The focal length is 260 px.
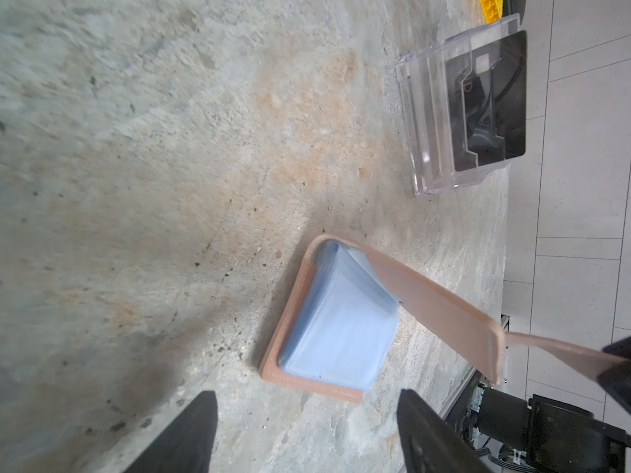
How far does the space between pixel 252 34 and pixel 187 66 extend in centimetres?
3.7

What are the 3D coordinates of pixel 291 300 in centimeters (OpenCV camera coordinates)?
(-1.3, 3.1, 13.3)

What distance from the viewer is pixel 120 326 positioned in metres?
0.085

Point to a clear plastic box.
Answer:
[425,123]

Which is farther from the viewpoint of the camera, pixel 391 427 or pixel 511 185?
pixel 511 185

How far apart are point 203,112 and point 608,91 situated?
764mm

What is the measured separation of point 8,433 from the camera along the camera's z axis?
0.218 feet

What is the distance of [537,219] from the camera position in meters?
0.605

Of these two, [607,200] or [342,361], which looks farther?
[607,200]

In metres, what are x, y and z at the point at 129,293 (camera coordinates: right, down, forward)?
(-0.063, 0.018, 0.086)

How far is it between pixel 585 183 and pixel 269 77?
2.351 feet

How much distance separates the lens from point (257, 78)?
0.120 metres

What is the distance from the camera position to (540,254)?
0.607 m

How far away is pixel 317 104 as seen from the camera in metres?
0.148

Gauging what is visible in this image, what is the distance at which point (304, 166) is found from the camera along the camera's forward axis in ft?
0.467

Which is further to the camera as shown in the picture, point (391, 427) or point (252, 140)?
point (391, 427)

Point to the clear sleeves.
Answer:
(340,327)

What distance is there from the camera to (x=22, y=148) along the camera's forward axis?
6.9 cm

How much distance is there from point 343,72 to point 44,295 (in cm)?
17.0
